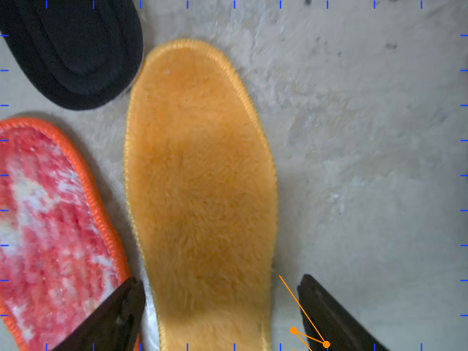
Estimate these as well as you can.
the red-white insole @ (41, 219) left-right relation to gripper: Left.
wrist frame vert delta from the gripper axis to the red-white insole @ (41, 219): Up: 0.02 m.
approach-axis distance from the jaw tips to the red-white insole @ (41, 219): 0.02 m.
